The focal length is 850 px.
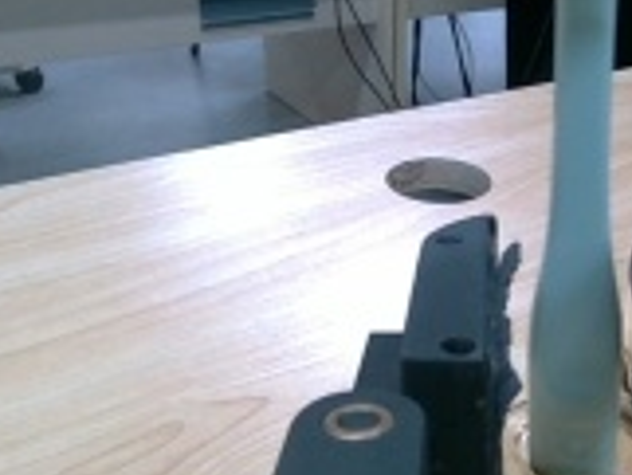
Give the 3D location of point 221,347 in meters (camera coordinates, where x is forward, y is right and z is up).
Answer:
(0.290, -0.029, -0.036)

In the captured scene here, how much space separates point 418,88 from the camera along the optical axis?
1.880 meters

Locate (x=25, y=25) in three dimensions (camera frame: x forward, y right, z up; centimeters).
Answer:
(139.8, -43.1, 32.4)

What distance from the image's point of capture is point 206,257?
1.124 feet

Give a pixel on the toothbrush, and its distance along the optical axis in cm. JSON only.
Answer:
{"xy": [575, 300], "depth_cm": 9.2}

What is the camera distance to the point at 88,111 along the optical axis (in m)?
2.099

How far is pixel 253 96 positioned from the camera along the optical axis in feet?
7.178

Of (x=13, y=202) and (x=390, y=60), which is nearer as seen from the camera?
(x=13, y=202)

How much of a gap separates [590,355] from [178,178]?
329 millimetres

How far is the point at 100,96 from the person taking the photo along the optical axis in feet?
7.170

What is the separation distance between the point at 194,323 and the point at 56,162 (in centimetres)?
163.1

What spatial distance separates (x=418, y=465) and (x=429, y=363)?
13 millimetres

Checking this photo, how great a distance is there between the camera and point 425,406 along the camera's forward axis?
78mm

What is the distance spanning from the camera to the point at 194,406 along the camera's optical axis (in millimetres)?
264

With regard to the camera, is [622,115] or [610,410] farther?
[622,115]

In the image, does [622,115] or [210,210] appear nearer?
[210,210]

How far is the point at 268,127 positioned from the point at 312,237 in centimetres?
166.5

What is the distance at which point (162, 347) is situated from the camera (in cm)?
29.2
